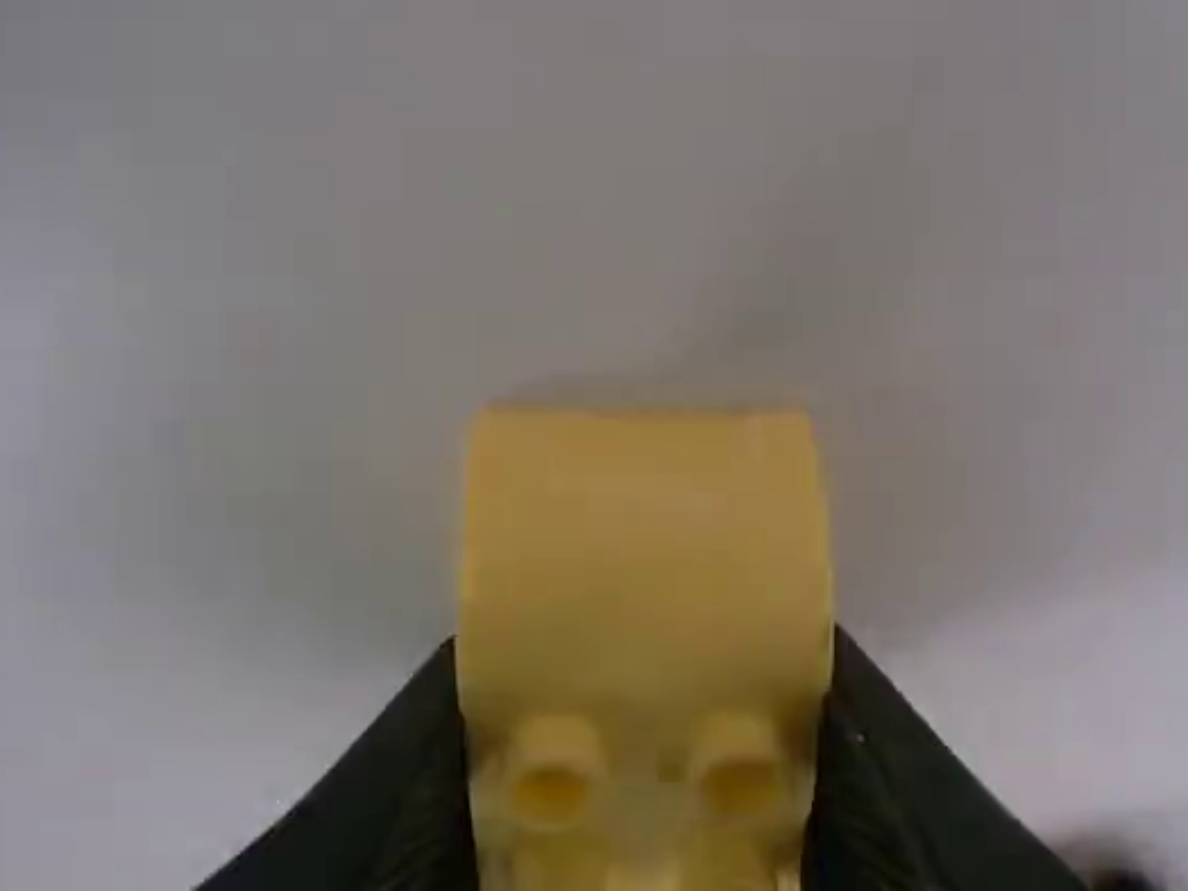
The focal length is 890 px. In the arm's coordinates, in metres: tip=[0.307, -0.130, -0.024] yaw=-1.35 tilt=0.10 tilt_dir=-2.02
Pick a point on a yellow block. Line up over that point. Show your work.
Yellow block: pixel (645, 563)
Spot straight below the gripper: (645, 676)
Offset right in the image ≈ 0.000 m
Offset up in the image ≈ 0.026 m
Image right, in the arm's axes = (cos(yaw), sin(yaw)) = (cos(-1.35), sin(-1.35)) = (0.219, -0.976)
Image up, in the arm's axes = (-sin(yaw), cos(yaw)) = (0.976, 0.219)
Move = offset right × image right + offset up × image up = 0.000 × (0.219, -0.976) + 0.026 × (0.976, 0.219) = (0.025, 0.006) m
Target = tip + move = (0.307, -0.130) + (0.025, 0.006) = (0.332, -0.124) m
Distance to move = √(0.025² + 0.006²) = 0.026 m
Already lined up (within 0.02 m)? 0.026 ≥ 0.02, so no
